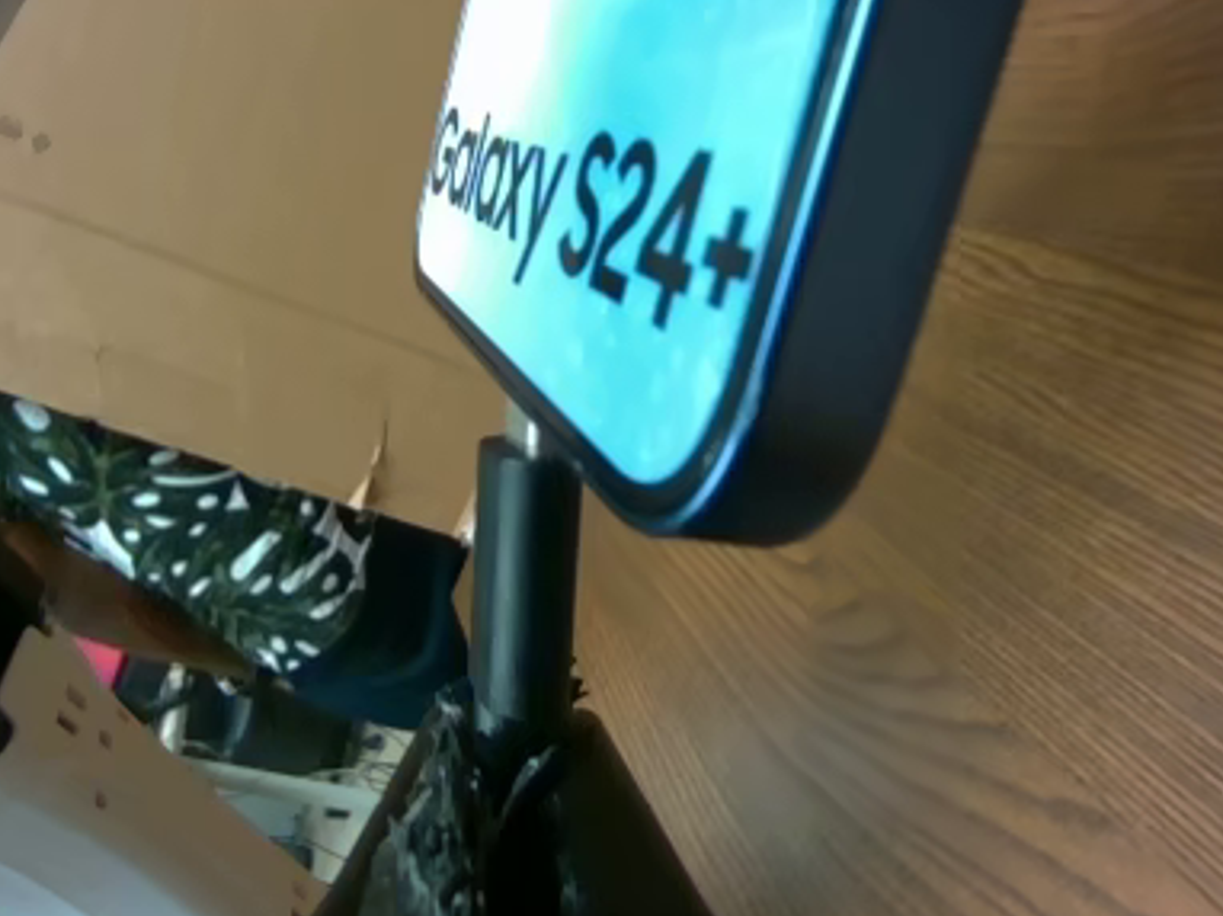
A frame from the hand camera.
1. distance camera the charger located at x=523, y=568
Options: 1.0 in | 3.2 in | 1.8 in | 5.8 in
3.2 in
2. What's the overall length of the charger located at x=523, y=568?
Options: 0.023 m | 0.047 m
0.023 m
